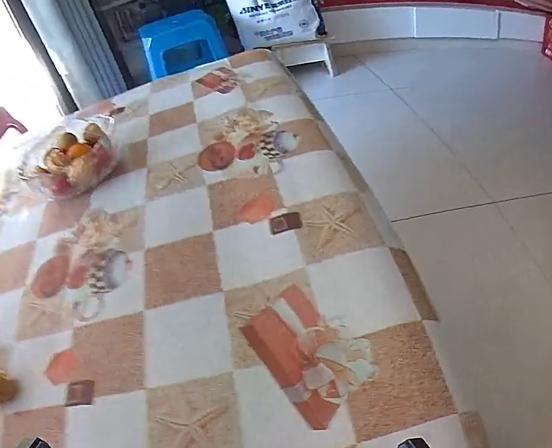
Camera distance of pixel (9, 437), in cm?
21.8 cm
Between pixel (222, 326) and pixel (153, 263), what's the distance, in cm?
9.0 cm
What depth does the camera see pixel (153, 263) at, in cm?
31.8 cm
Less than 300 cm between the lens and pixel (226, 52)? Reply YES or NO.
YES
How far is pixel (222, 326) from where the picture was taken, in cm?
26.6 cm
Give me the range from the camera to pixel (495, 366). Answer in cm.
75.8 cm
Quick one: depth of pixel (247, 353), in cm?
24.9 cm
